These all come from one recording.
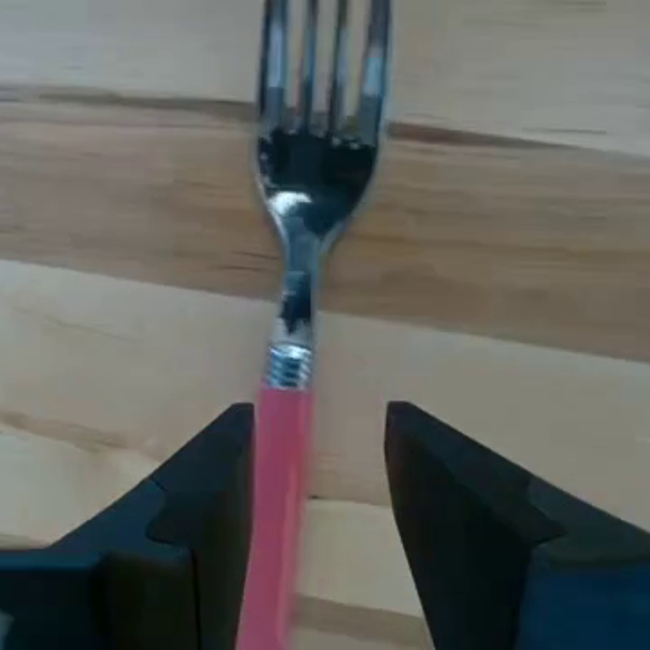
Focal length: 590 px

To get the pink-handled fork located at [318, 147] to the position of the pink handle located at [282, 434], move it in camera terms 7 mm left, 61 mm down and 13 mm forward.
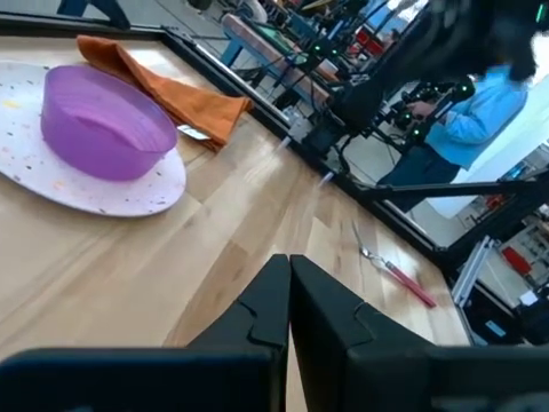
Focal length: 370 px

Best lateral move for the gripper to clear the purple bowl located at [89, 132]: right.
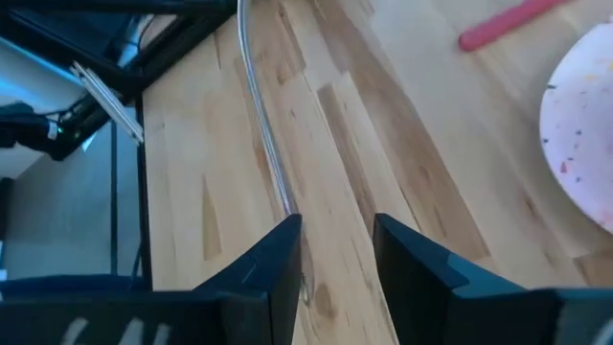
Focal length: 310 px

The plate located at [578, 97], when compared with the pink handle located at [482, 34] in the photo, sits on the right.
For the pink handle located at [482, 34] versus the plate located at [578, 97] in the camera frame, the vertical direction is up.
